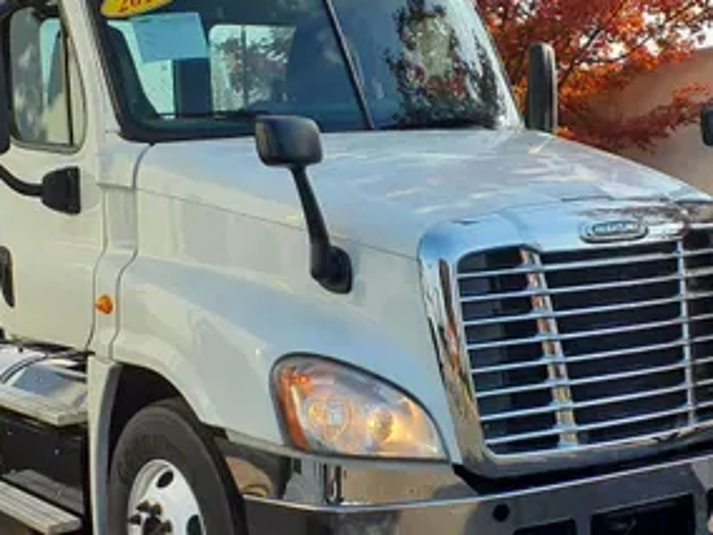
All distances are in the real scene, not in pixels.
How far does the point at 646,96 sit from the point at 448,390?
10.8 metres

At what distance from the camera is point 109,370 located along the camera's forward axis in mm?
4893

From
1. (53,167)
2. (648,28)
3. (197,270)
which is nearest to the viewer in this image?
(197,270)

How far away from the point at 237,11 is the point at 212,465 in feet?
6.34

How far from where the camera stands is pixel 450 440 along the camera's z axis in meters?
3.89

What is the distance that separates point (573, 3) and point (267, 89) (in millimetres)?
6361

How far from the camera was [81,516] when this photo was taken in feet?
16.8

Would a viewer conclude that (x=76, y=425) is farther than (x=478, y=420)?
Yes

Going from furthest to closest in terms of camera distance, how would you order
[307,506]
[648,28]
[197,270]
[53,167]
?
[648,28], [53,167], [197,270], [307,506]

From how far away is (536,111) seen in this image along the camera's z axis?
612cm

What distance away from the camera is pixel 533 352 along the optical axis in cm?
401

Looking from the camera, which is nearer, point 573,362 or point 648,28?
point 573,362

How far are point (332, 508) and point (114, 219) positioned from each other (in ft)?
5.79

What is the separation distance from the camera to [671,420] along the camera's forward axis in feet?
14.1

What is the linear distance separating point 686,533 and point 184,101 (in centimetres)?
242

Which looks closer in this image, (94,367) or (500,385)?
(500,385)

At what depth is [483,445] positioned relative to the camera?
3.91 metres

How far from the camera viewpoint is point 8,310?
609 centimetres

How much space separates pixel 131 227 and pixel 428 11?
168 centimetres

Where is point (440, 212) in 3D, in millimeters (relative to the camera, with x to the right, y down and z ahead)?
(256, -168, 4044)

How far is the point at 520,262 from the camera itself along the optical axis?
3987 millimetres

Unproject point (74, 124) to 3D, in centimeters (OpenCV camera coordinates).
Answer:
(-113, -57, 532)

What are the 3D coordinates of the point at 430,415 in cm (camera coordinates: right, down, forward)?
(22, 43, 389)
